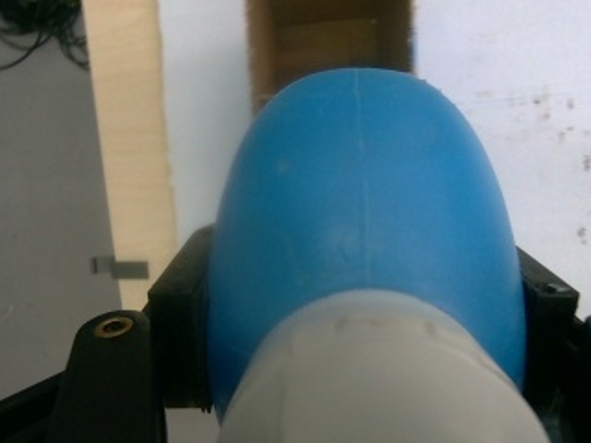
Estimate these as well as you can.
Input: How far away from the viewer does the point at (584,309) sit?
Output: 39.9 cm
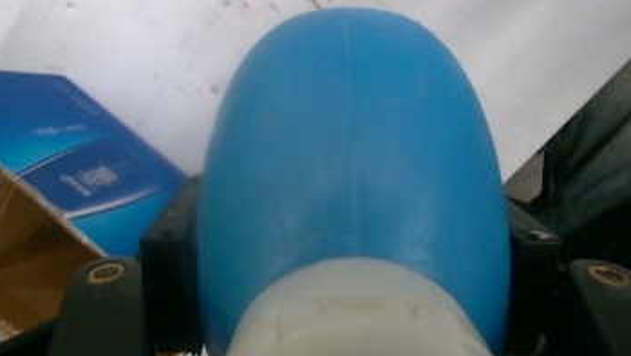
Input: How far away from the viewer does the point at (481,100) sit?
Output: 34.6 cm
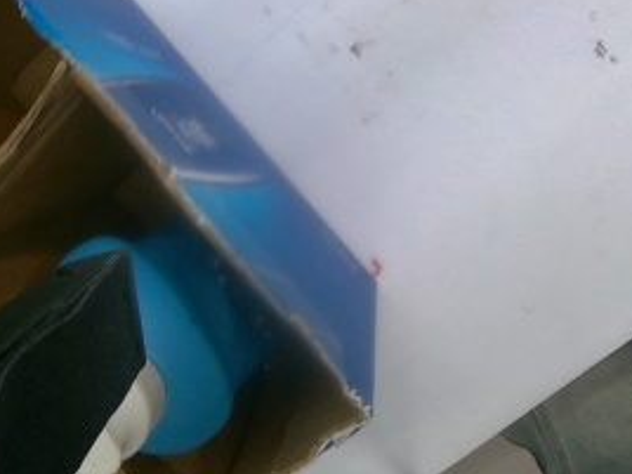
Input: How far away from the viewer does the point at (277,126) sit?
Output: 31.8 cm
